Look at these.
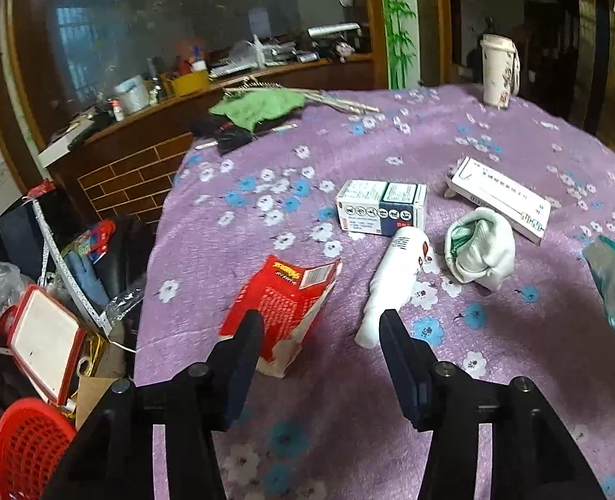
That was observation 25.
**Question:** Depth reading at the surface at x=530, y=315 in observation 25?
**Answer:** 6.1 in

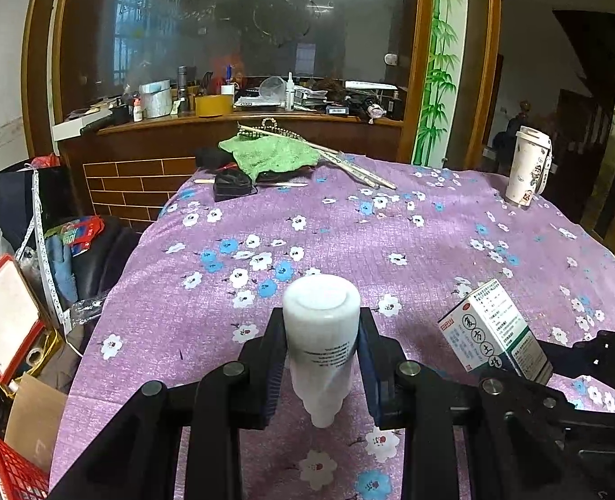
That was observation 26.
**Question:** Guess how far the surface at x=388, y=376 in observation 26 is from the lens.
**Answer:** 3.0 in

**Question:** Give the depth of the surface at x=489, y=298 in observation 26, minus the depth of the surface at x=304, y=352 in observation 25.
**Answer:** -1.7 in

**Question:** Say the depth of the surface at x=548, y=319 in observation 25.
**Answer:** 5.8 in

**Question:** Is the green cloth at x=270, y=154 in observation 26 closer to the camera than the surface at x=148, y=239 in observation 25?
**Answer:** yes

